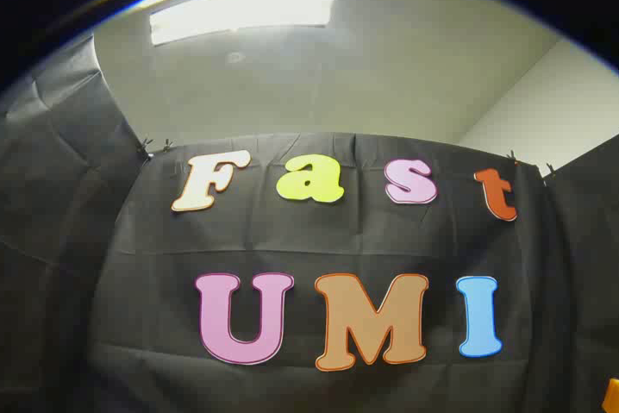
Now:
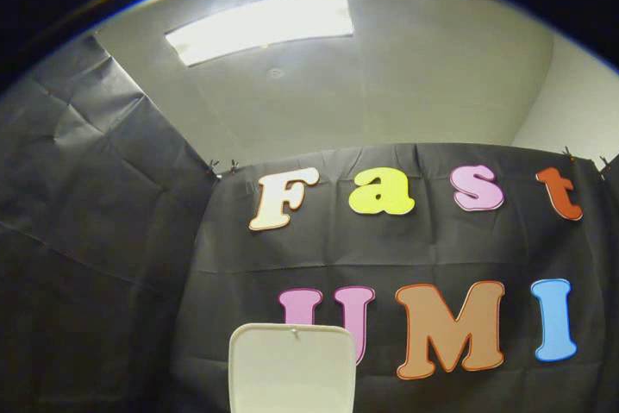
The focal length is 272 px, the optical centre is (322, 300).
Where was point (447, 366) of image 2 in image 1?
[368, 359]
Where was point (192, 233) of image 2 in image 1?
[115, 212]
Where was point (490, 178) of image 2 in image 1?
[426, 173]
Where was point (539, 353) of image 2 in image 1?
[463, 348]
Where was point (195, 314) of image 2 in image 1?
[111, 299]
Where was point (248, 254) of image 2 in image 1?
[168, 236]
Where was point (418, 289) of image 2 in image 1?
[339, 278]
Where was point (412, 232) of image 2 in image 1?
[338, 220]
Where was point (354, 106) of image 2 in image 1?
[303, 94]
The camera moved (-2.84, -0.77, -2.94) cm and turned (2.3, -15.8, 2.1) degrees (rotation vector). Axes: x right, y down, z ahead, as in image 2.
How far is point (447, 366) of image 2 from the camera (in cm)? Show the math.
Same point in image 1: (368, 359)
Lens distortion: too large to triangulate
Depth by eye ≈ 72.8 cm
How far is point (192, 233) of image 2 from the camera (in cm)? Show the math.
Same point in image 1: (115, 212)
Lens distortion: too large to triangulate
Depth by eye ≈ 102.0 cm
